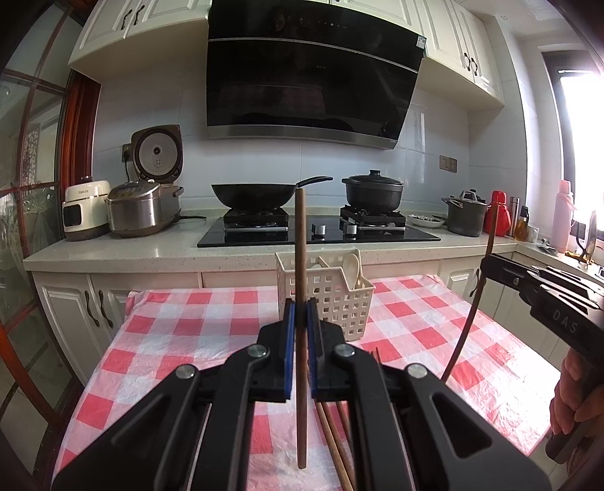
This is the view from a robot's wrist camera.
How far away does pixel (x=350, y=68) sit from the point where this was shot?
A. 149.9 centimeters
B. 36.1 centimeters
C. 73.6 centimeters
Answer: C
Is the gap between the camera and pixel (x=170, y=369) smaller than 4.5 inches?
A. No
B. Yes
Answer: A
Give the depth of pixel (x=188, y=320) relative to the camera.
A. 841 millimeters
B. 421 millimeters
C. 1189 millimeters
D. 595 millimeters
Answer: B
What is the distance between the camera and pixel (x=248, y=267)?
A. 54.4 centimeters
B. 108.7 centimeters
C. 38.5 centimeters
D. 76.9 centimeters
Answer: A
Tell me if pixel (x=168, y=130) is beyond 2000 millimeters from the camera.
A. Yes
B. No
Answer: B
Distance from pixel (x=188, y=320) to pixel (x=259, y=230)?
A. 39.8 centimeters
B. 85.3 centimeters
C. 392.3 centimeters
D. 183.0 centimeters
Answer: A
